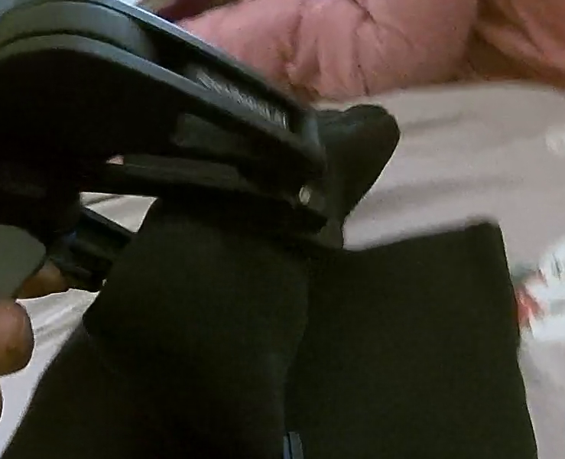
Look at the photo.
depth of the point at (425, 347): 19.1 cm
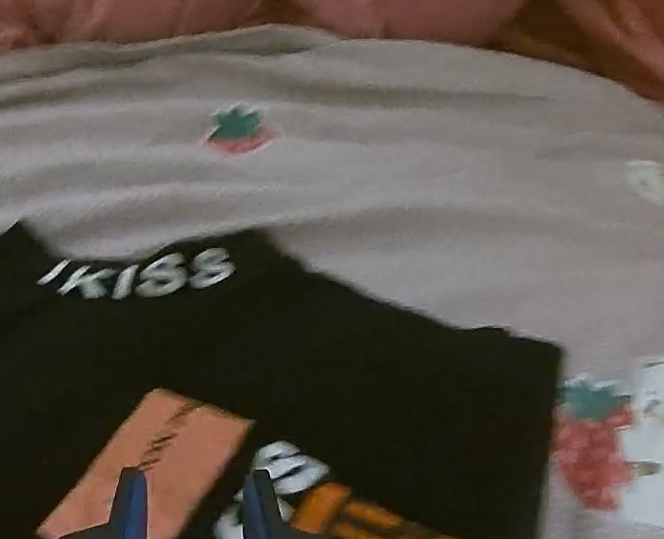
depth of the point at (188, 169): 34.0 cm
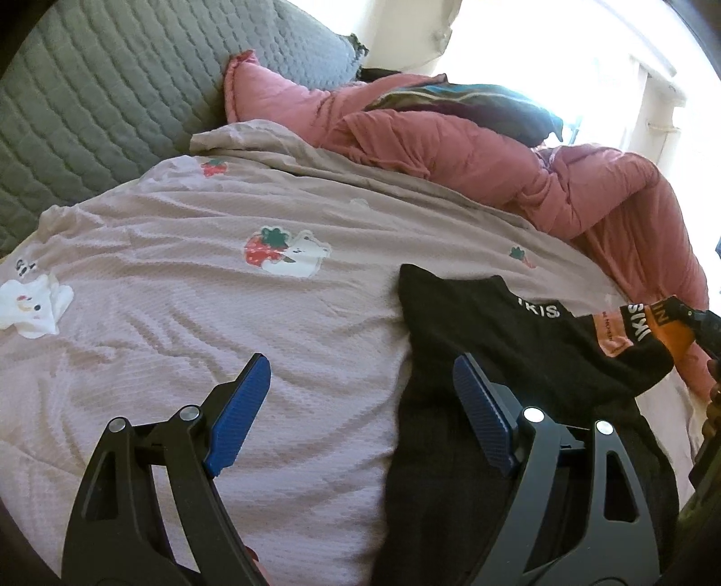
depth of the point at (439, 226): 45.2 cm
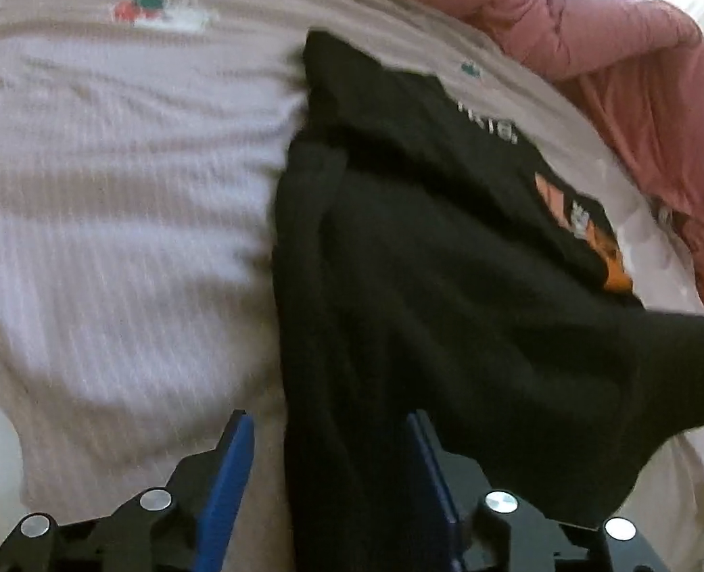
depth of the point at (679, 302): 49.8 cm
